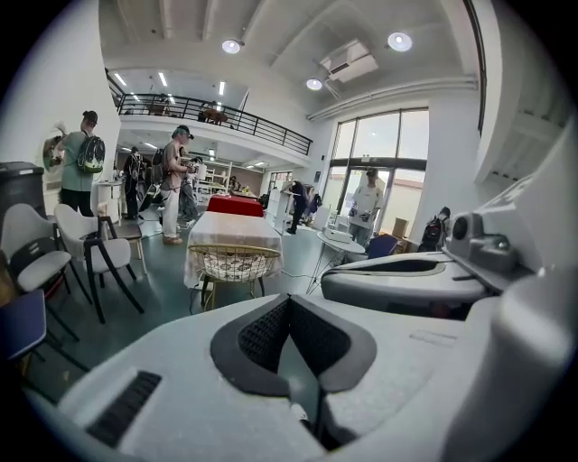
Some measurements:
What's the camera's distance to point [230, 227]? Answer: 0.98 metres
distance camera point [247, 239] Answer: 0.90 metres
Work out whether point [226, 205] or point [326, 119] is the more distant one. Answer: Point [326, 119]
Depth to point [349, 236], please. Answer: 1.28 metres
How far off is point [247, 239] from point [327, 164]? Answer: 5.20 metres
Work out how far point [231, 296] is from the camera's viewpoint. Answer: 1.11 metres
